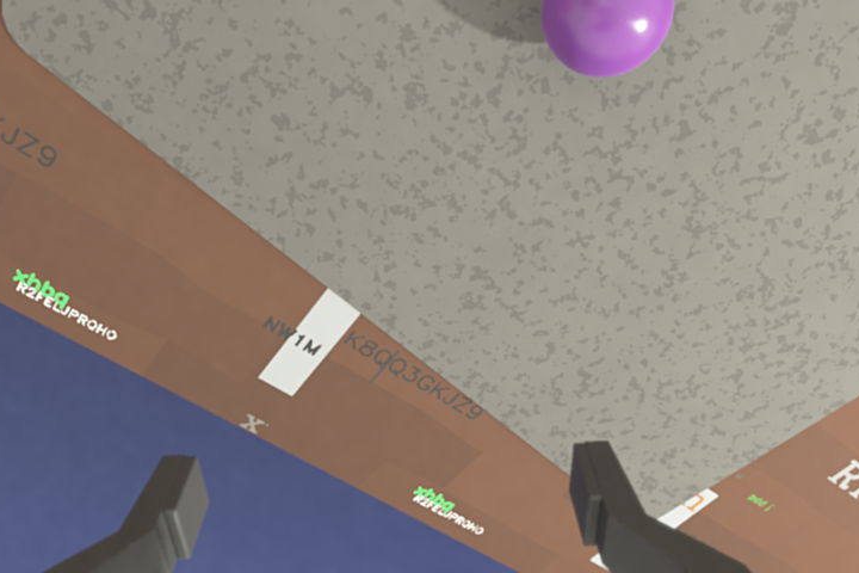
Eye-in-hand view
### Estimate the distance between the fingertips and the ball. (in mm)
Roughly 150 mm

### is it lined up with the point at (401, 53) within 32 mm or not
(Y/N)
N

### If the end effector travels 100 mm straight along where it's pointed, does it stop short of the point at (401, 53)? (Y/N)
Y

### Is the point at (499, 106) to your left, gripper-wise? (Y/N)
N

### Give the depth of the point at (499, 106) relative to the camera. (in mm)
Roughly 261 mm

